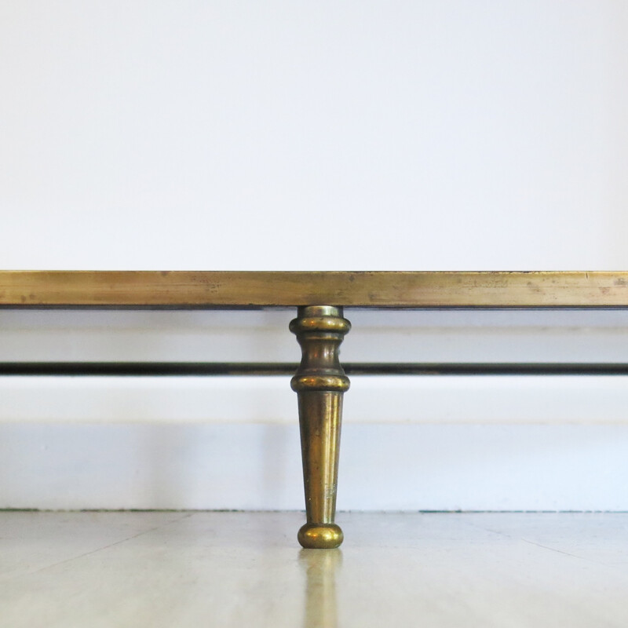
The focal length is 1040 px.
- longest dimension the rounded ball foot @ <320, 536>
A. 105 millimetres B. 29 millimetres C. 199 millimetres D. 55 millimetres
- B. 29 millimetres
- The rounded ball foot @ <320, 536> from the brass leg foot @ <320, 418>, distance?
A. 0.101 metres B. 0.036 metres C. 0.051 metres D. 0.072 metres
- D. 0.072 metres
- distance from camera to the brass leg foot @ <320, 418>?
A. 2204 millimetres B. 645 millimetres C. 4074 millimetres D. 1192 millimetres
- B. 645 millimetres
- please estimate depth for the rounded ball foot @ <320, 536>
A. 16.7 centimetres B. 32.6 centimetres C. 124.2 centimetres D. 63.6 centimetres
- D. 63.6 centimetres
